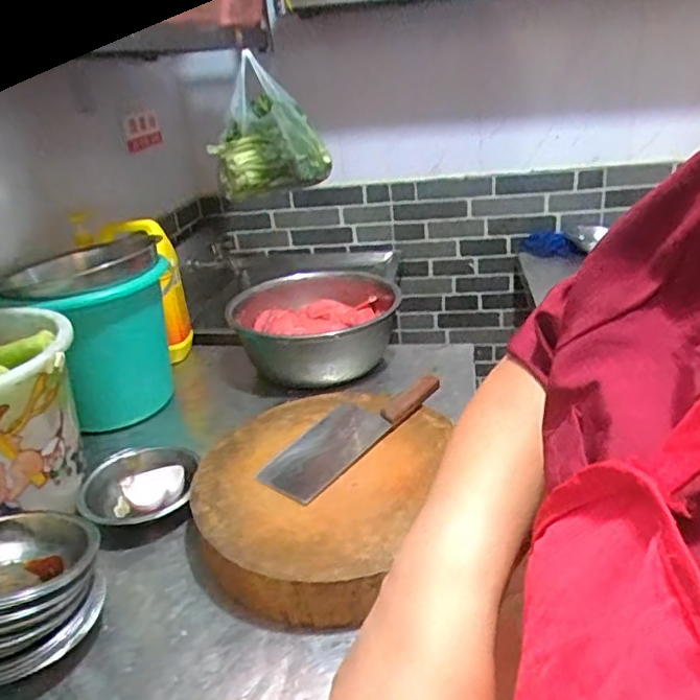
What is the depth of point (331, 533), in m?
0.76
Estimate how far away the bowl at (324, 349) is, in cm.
121.9
